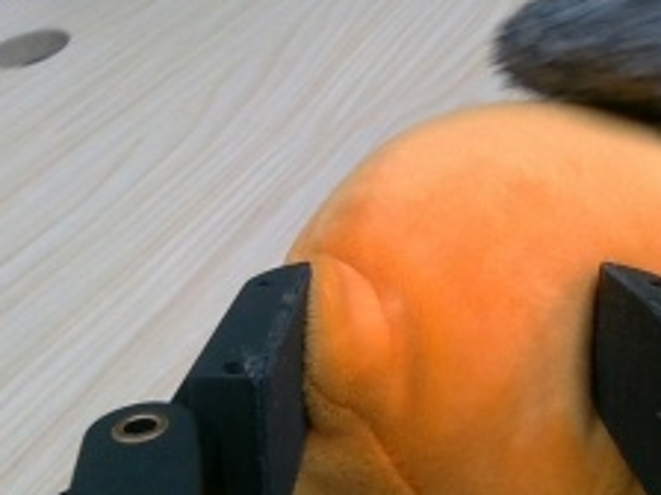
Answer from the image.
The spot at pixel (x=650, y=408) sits eight centimetres from the camera.
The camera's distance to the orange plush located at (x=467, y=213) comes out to ten centimetres.
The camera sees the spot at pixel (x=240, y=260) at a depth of twenty-five centimetres.
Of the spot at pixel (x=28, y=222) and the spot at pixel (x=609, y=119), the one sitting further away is the spot at pixel (x=28, y=222).
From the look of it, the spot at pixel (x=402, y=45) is thirty-five centimetres from the camera.
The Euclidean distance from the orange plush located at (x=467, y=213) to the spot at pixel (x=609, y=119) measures four centimetres.
